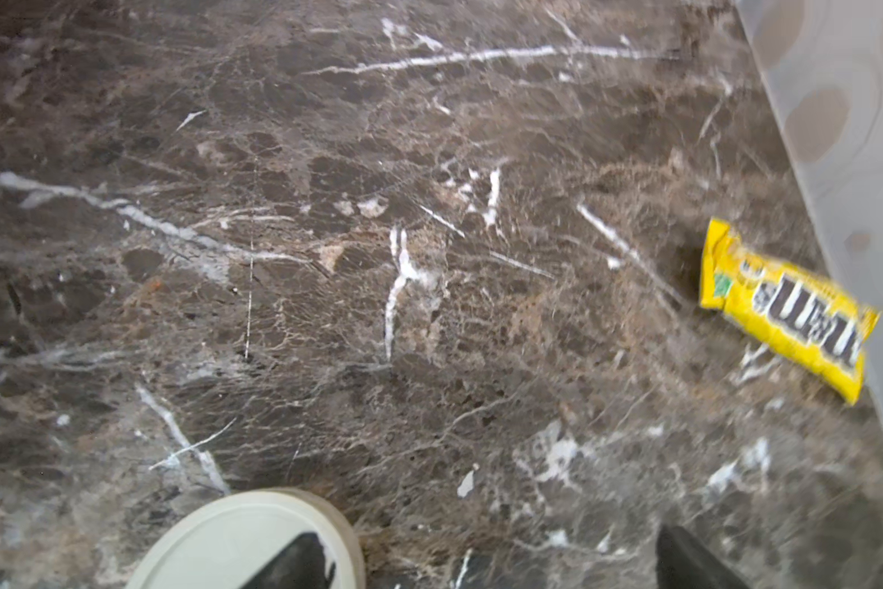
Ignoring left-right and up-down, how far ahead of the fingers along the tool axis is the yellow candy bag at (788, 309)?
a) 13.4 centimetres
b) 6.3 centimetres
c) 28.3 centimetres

a)

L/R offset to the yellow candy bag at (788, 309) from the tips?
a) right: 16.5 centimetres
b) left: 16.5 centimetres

a)

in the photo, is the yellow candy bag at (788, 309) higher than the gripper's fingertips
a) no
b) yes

b)

